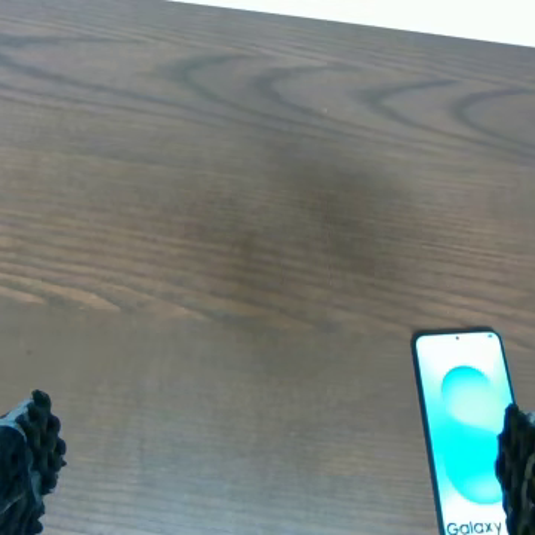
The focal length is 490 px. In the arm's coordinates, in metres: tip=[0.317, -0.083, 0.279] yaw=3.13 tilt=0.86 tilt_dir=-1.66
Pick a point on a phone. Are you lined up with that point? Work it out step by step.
Phone: pixel (465, 394)
Where the gripper would land, going straight down: (245, 464)
Error right in the picture ≈ 0.172 m
Error up in the picture ≈ 0.054 m
Picture right, in the arm's axes = (cos(yaw), sin(yaw)) = (cos(3.13), sin(3.13)) = (-1.000, 0.012)
Picture up, in the arm's axes = (-sin(yaw), cos(yaw)) = (-0.012, -1.000)
Move = error right × picture right + error up × picture up = 0.172 × (-1.000, 0.012) + 0.054 × (-0.012, -1.000) = (-0.173, -0.052) m
Target = tip + move = (0.317, -0.083) + (-0.173, -0.052) = (0.144, -0.135) m
Length of the move = √((-0.173)² + (-0.052)²) = 0.181 m
Lined up (within 0.02 m)? 0.181 ≥ 0.02, so no
